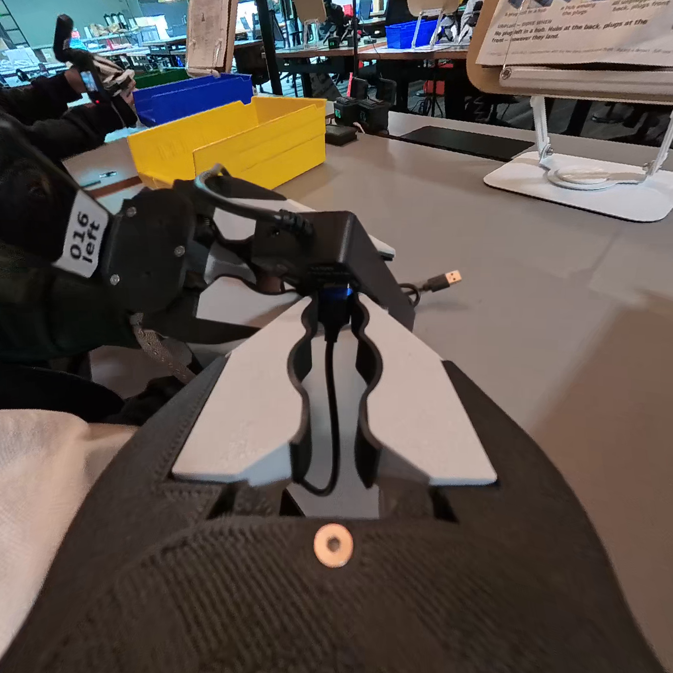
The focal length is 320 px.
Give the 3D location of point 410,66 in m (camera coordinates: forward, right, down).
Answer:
(1.882, 0.448, -1.640)

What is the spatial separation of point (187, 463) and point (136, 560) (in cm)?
1.9

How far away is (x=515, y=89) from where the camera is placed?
0.386m

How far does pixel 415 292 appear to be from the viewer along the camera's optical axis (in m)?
0.325

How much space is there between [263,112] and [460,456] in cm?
79.2

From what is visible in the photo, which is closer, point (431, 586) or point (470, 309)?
point (431, 586)

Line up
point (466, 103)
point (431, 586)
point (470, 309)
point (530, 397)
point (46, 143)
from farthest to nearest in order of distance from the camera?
1. point (466, 103)
2. point (46, 143)
3. point (470, 309)
4. point (530, 397)
5. point (431, 586)

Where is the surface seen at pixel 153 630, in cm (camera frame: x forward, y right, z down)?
(4.3, -2.4, 3.8)

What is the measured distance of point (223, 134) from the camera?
63.4 cm

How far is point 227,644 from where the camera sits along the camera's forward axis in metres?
0.042

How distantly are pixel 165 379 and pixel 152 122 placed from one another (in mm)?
818

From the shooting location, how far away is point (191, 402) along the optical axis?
0.080m

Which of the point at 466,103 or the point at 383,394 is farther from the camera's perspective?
the point at 466,103

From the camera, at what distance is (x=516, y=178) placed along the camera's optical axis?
0.483 m

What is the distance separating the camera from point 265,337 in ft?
0.336

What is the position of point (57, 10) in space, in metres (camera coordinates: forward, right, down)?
(4.225, -3.844, -4.507)

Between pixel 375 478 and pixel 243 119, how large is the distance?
783 mm

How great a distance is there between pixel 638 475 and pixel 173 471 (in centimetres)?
26.0

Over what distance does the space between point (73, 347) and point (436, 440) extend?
13.89 inches

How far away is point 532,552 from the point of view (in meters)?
0.054

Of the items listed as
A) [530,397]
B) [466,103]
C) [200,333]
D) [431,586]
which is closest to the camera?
[431,586]

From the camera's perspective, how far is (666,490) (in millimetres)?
192
